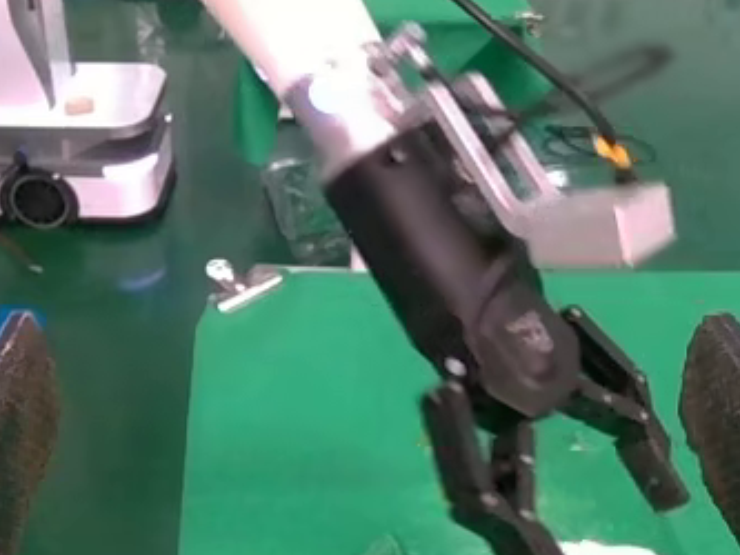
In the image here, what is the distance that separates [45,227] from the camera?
2.299 meters

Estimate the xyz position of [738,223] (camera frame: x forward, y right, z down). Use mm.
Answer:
(2320, 854, -126)

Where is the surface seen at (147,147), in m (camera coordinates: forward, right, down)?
(2.255, -0.527, -0.306)

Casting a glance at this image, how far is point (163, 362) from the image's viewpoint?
1996 mm

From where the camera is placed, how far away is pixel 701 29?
10.807ft

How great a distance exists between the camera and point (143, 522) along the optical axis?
5.383ft

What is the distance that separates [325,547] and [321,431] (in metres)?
0.112

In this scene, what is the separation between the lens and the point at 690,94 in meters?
2.889

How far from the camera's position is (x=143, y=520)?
164.7cm

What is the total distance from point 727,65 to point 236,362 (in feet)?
8.768

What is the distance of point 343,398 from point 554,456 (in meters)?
0.168

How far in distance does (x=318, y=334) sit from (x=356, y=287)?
8.2cm

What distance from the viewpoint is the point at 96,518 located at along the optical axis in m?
1.640

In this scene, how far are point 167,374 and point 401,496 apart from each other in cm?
135.9

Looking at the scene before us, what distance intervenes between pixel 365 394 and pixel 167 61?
279.0cm

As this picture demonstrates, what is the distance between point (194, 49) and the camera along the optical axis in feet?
11.279

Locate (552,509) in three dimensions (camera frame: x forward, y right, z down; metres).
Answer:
(0.682, 0.125, 0.161)

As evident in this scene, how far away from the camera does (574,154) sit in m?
2.591
